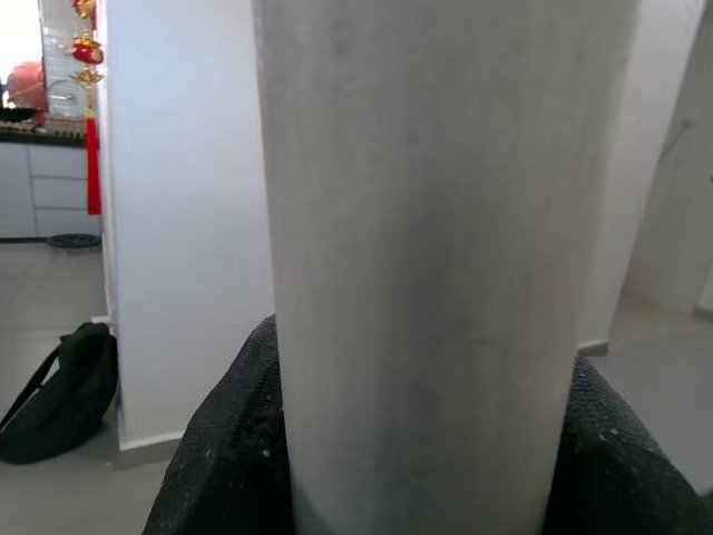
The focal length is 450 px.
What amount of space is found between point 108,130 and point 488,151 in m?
1.012

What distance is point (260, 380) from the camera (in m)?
0.067

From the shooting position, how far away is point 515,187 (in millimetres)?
57

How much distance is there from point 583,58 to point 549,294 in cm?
3.1

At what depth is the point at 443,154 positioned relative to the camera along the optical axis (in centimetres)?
5.5

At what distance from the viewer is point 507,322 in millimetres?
61

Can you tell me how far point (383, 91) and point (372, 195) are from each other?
1.3 centimetres

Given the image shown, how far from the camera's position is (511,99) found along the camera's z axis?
0.178 feet

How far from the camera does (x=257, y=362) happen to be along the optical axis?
0.070 m

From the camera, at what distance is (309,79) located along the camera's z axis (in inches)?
2.35

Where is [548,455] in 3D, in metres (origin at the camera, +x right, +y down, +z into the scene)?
(0.026, 0.025, 0.060)

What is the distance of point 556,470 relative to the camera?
6.2 cm

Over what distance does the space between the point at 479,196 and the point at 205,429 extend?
48 mm

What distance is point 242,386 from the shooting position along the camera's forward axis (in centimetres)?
6.6

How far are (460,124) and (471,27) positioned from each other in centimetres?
1.1

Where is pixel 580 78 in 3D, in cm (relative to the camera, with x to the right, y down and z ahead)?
(2.9, -2.5, 5.7)

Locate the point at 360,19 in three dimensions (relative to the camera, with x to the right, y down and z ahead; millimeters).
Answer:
(0, -30, 53)

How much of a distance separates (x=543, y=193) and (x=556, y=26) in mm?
20
